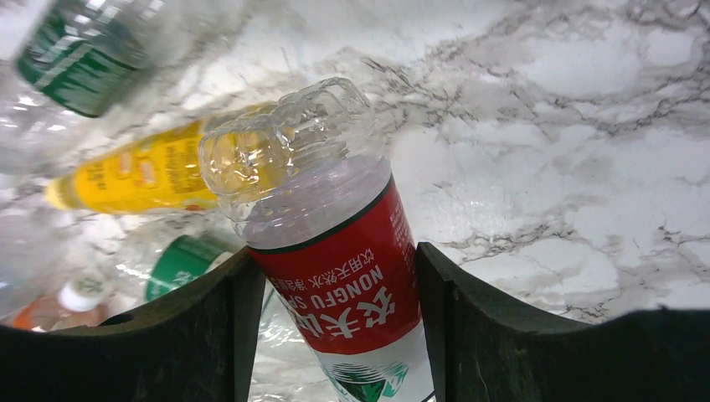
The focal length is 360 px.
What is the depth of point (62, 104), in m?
0.258
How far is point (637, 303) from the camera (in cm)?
29.2
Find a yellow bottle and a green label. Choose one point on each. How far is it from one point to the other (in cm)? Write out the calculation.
Yellow bottle: at (141, 179), depth ≈ 25.3 cm
Green label: at (69, 71), depth ≈ 24.5 cm
Gap across the image ≈ 8.6 cm
Depth gap = 25.3 − 24.5 = 0.8 cm
Total distance = √(gap across the image² + depth gap²) = √(8.6² + 0.8²) = 8.6 cm
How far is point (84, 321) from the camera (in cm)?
32.9
